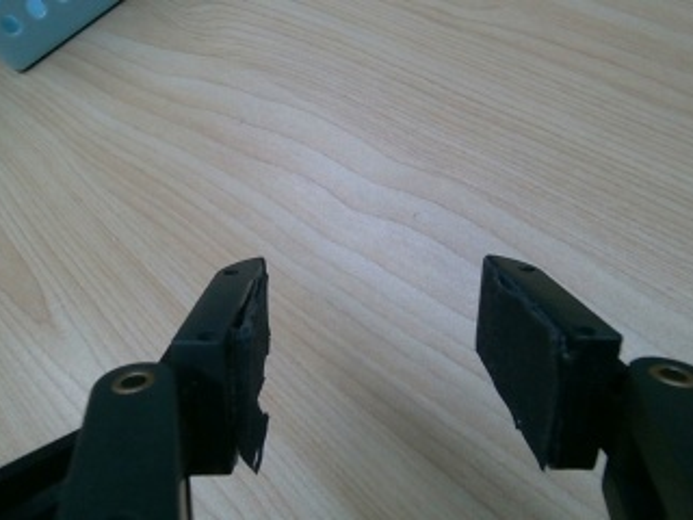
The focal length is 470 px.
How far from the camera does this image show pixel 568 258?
161 mm

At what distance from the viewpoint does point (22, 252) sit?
189 mm

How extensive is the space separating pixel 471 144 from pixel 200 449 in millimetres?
156

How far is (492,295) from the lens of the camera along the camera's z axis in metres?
0.095

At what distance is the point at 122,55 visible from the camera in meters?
0.240

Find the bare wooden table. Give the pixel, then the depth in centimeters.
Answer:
[419,163], 18.6 centimeters

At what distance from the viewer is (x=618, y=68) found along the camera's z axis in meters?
0.197

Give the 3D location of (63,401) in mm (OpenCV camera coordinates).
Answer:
(-96, 48, 157)

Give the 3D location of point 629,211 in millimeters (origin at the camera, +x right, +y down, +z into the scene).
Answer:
(99, -17, 167)

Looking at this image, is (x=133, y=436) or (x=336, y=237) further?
(x=336, y=237)

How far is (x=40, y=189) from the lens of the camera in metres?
0.204

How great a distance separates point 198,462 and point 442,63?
194 millimetres

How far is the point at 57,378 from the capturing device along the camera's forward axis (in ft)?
0.529

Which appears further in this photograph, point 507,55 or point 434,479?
point 507,55

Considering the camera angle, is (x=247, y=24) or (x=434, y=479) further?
(x=247, y=24)

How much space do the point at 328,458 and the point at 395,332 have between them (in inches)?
1.74

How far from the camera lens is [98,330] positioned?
168 mm

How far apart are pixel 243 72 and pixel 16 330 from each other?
0.147 metres
